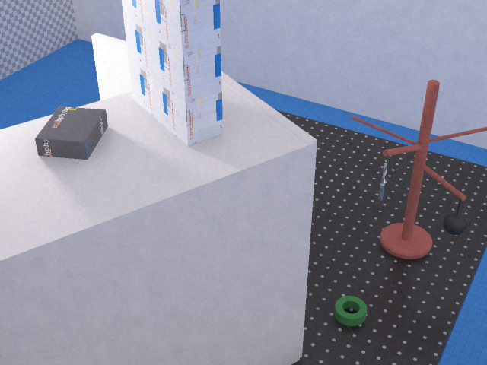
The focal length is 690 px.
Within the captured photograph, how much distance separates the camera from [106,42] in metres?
1.21

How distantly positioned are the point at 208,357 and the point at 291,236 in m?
0.23

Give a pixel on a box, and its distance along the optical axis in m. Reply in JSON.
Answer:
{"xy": [71, 133], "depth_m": 0.902}

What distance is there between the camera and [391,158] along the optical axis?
66.91 inches

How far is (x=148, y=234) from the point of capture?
845mm

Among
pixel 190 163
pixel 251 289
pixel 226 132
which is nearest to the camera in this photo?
pixel 190 163

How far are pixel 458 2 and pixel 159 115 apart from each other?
2.35 m

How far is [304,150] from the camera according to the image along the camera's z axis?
3.050 ft

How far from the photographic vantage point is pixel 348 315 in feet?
4.10

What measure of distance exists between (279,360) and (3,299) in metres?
0.53

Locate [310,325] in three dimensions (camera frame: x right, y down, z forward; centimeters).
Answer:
(12.1, 26.2, 125.7)

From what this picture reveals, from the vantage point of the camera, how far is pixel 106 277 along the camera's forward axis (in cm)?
84.2

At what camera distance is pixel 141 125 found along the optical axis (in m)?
0.97

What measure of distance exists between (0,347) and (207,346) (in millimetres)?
323

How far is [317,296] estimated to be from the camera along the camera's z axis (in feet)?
4.32

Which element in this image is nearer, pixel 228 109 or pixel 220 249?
pixel 220 249

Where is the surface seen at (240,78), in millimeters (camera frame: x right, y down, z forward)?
(-15, -570, 3783)

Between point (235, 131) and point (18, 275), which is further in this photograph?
point (235, 131)
